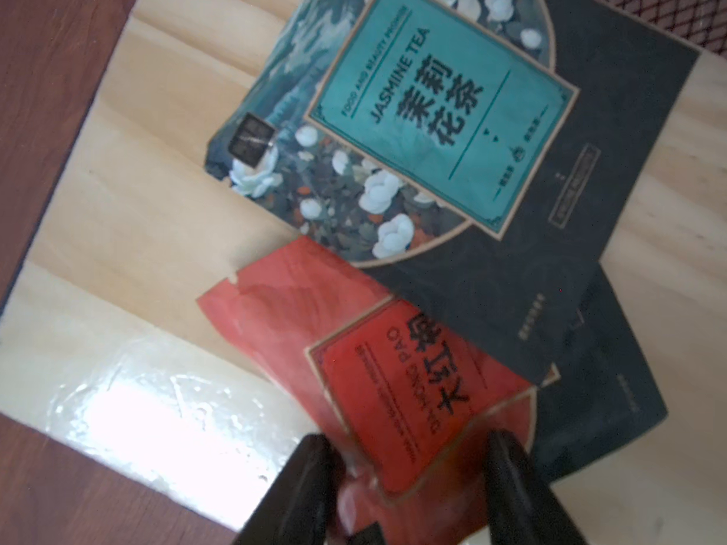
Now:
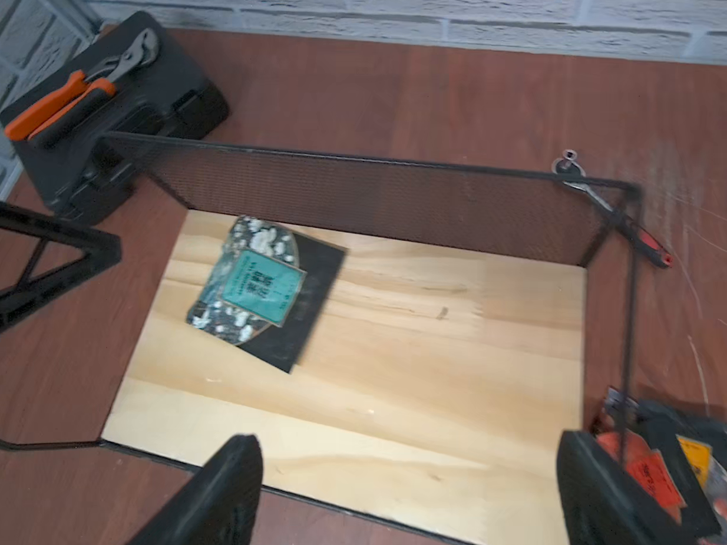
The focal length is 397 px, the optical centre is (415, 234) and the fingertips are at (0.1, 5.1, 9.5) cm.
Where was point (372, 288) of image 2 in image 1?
[715, 217]
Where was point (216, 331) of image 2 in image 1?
[300, 214]
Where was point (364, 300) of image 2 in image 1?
[688, 243]
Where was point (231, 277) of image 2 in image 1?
[350, 61]
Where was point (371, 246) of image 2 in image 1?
out of view
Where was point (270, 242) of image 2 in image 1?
out of view
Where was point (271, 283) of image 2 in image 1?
[473, 101]
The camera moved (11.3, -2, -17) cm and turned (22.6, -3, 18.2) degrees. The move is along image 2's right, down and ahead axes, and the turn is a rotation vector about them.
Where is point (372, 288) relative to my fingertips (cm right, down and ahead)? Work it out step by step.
In image 1: (715, 217)
Lens distortion: small
Without the rotation = (715, 217) rotated by (-22.6, 3, -18.2) degrees = (757, 274)
Shift in x = 757 − 372 = 385 px
Pixels from centre = 757 − 415 = 342 px
Depth = (focal length × move right − pixels from centre × move ahead) ÷ shift = (397 × 11.3 − 342 × (-17)) ÷ 385 = (4486.1 − (-5814)) ÷ 385 = 10300.1 ÷ 385 = 26.8 cm
Right of the camera ≈ -3.0 cm
Down from the camera ≈ 3.4 cm
Offset = (right, down, depth) − fingertips = (-3.0, 3.4, 26.8) − (0.1, 5.1, 9.5) = (-3.1, -1.7, 17.3) cm
If I closed now, would that point be between the fingertips? no
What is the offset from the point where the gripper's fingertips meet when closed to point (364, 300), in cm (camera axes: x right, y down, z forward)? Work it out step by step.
In image 1: (688, 243)
Lens distortion: small
Without the rotation = (688, 243) rotated by (-22.6, 3, -18.2) degrees = (747, 309)
Shift in x = 747 − 364 = 383 px
Pixels from centre = 747 − 415 = 332 px
Depth = (focal length × move right − pixels from centre × move ahead) ÷ shift = (397 × 11.3 − 332 × (-17)) ÷ 383 = (4486.1 − (-5644)) ÷ 383 = 10130.1 ÷ 383 = 26.4 cm
Right of the camera ≈ -3.4 cm
Down from the camera ≈ 4.1 cm
Offset = (right, down, depth) − fingertips = (-3.4, 4.1, 26.4) − (0.1, 5.1, 9.5) = (-3.5, -1.0, 16.9) cm
If I closed now, would that point be between the fingertips? no
